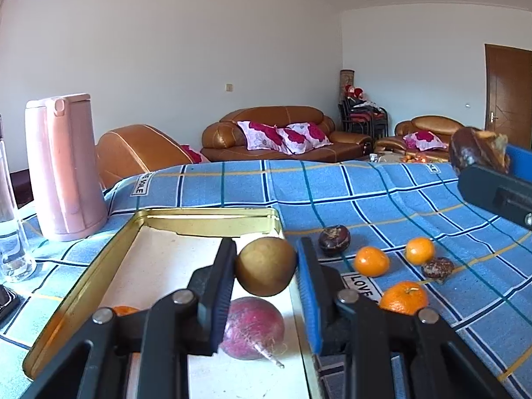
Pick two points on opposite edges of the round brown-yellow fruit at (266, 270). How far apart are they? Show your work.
True size ~ 2.6 cm
Edges: (266, 236), (266, 297)
Apparent size = 297 - 236 = 61 px
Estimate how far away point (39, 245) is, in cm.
31.0
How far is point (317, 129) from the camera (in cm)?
324.7
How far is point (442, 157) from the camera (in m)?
2.745
